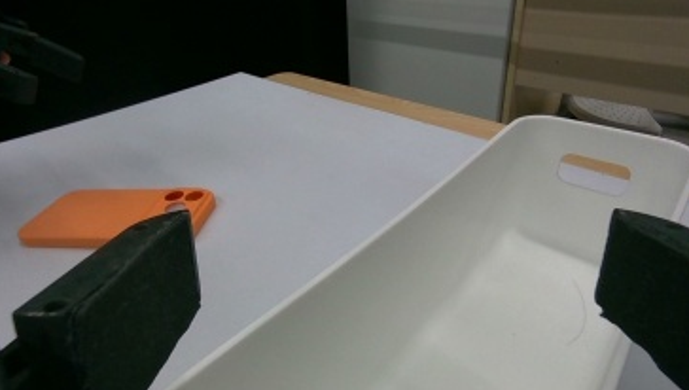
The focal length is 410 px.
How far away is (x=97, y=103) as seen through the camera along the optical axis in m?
1.102

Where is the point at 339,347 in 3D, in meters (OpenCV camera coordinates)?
(-0.002, 0.064, 0.173)

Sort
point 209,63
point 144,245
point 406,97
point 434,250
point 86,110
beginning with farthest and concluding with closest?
point 406,97 → point 209,63 → point 86,110 → point 434,250 → point 144,245

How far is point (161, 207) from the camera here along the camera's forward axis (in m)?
0.358

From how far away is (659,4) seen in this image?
108.3cm

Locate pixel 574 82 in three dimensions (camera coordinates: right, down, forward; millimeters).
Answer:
(758, -371, 1321)

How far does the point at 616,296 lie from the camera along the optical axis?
0.084 meters

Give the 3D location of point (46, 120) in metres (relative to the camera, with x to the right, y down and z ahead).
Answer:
(-0.734, -0.184, 1.031)

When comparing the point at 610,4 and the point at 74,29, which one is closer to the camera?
the point at 74,29

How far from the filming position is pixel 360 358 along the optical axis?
19.0cm

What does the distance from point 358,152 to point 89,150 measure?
12.80 inches

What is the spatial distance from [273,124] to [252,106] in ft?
0.249

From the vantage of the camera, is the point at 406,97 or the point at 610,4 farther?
the point at 406,97

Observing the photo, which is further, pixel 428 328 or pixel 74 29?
pixel 74 29

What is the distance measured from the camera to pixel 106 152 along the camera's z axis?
493 millimetres

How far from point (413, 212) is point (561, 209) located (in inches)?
5.75

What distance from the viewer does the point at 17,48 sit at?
0.350 metres

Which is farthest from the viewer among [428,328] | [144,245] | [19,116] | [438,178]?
[19,116]

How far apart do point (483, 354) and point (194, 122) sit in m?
0.474

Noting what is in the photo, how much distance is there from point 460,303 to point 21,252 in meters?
0.345

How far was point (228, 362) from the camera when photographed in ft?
0.418

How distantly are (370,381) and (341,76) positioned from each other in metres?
1.666

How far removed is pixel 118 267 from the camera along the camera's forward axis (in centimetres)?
6.7
